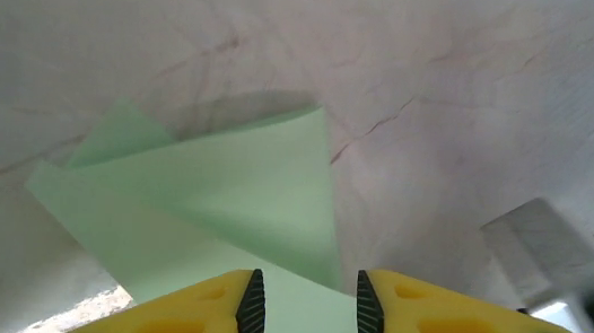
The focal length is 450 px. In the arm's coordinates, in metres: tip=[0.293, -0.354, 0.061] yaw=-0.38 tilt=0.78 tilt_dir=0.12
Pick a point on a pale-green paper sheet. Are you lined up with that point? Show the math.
Pale-green paper sheet: at (171, 213)
Spot straight below the gripper: (208, 236)
Offset right in the image ≈ -0.010 m
Offset up in the image ≈ 0.009 m
Image right, in the arm's axes = (cos(yaw), sin(yaw)) = (cos(-0.38), sin(-0.38)) = (0.929, -0.371)
Image up, in the arm's axes = (-sin(yaw), cos(yaw)) = (0.371, 0.929)
Move = offset right × image right + offset up × image up = -0.010 × (0.929, -0.371) + 0.009 × (0.371, 0.929) = (-0.006, 0.012) m
Target = tip + move = (0.293, -0.354) + (-0.006, 0.012) = (0.287, -0.342) m
Length of the move = √((-0.006)² + 0.012²) = 0.013 m
Lined up (within 0.02 m)? 0.013 < 0.02, so yes
